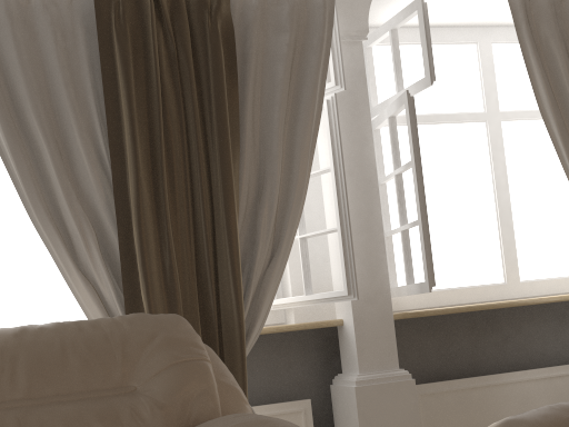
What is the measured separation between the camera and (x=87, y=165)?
3.80m

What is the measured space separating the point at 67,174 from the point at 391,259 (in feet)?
6.26

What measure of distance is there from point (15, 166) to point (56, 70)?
41 cm

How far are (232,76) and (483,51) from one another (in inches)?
77.3

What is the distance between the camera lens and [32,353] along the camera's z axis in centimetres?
295

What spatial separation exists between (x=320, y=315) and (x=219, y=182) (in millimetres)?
1196

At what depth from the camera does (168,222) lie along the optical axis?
12.4ft

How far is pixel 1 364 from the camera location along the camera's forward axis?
290cm

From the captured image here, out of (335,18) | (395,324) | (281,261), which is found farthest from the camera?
(395,324)

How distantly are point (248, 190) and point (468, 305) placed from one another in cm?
151

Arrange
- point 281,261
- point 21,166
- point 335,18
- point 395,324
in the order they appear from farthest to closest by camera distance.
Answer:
point 395,324 > point 335,18 > point 281,261 > point 21,166

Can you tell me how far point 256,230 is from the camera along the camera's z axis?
13.1ft

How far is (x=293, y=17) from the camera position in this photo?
4.15 m

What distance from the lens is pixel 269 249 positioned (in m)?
4.03

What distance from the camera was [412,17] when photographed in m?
4.71

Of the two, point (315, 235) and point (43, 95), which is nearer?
point (43, 95)

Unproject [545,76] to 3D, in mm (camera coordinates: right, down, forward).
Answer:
(1175, -617, 4520)

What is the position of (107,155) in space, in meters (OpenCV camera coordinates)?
(-0.69, -0.23, 3.84)

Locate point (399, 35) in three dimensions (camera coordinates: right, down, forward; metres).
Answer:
(0.61, -0.94, 5.28)

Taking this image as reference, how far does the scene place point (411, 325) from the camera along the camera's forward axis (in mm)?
4958

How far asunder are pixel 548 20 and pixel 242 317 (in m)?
2.02

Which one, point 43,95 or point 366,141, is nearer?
point 43,95
